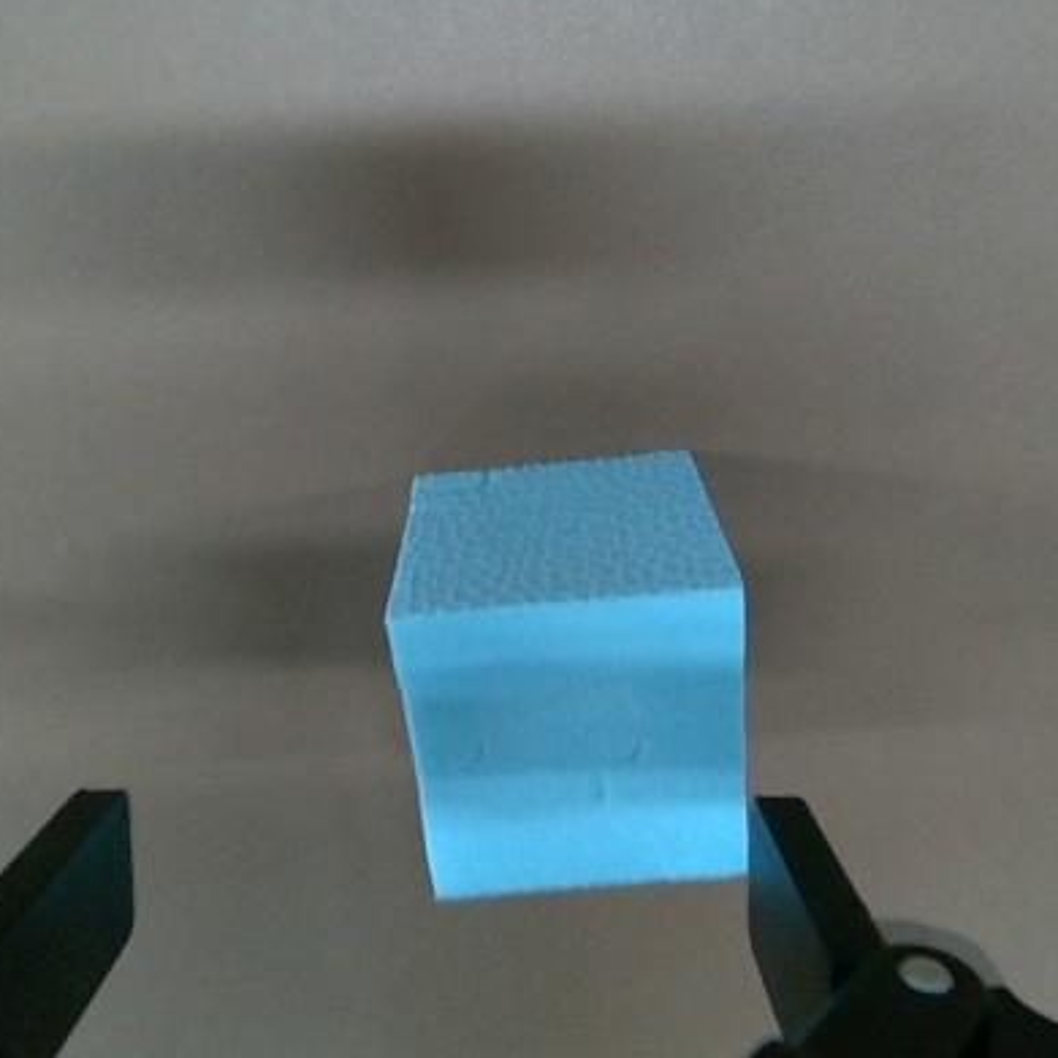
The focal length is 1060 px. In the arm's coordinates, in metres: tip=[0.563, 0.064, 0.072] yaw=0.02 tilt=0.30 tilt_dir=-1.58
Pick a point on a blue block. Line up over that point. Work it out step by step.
Blue block: at (576, 674)
Spot straight below the gripper: (450, 738)
Gap right in the image ≈ 0.021 m
Gap up in the image ≈ 0.013 m
Image right, in the arm's axes = (cos(yaw), sin(yaw)) = (cos(0.02), sin(0.02)) = (1.000, 0.020)
Image up, in the arm's axes = (-sin(yaw), cos(yaw)) = (-0.020, 1.000)
Move = gap right · image right + gap up · image up = 0.021 · (1.000, 0.020) + 0.013 · (-0.020, 1.000) = (0.021, 0.013) m
Goal = tip + move = (0.563, 0.064) + (0.021, 0.013) = (0.584, 0.077) m
Distance to move = √(0.021² + 0.013²) = 0.025 m
Already lined up (within 0.02 m)? 0.025 ≥ 0.02, so no
